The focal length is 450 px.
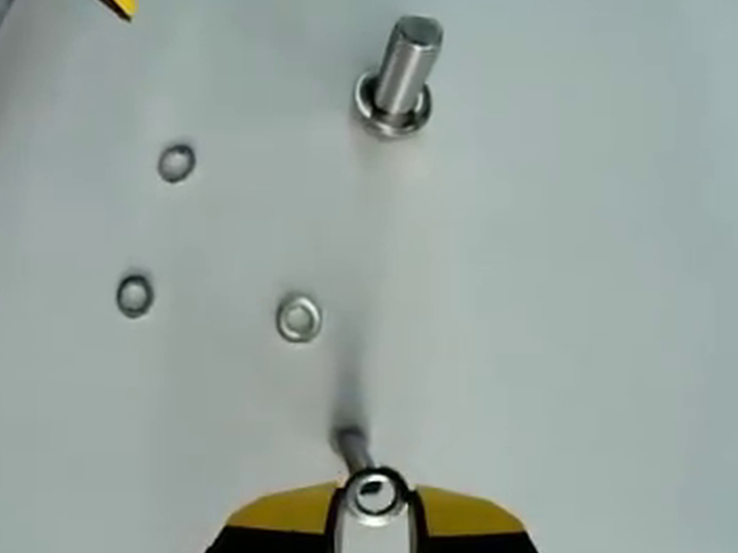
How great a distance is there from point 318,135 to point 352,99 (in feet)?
0.09

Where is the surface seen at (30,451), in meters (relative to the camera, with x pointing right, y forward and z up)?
(-0.163, 0.157, -0.083)

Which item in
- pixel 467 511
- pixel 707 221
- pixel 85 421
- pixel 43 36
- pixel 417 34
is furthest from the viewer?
pixel 707 221

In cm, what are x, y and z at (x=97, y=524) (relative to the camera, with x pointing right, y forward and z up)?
(-12.7, 15.7, -11.6)

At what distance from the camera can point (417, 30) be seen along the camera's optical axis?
0.14 metres

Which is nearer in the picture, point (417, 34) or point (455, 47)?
point (417, 34)

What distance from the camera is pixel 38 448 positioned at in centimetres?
15.8

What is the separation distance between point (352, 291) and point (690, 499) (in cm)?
25.0

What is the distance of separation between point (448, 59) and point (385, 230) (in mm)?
104

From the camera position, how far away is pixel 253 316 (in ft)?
0.60

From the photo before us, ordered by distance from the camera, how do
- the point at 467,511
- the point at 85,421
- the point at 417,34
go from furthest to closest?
the point at 85,421
the point at 417,34
the point at 467,511

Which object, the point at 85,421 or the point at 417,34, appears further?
the point at 85,421

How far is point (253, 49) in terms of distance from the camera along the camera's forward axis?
202mm

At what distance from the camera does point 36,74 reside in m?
0.18

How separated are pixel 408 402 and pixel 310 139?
12.6cm

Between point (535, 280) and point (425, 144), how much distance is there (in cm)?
8.3

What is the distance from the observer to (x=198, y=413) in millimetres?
173

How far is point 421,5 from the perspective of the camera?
221 millimetres

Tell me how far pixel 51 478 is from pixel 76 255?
0.357 ft

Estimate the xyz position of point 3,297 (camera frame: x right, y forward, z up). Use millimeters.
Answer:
(-181, 166, -8)

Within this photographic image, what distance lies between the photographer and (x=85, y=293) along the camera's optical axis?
174mm

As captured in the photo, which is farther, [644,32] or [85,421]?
[644,32]

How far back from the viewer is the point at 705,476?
0.673 ft
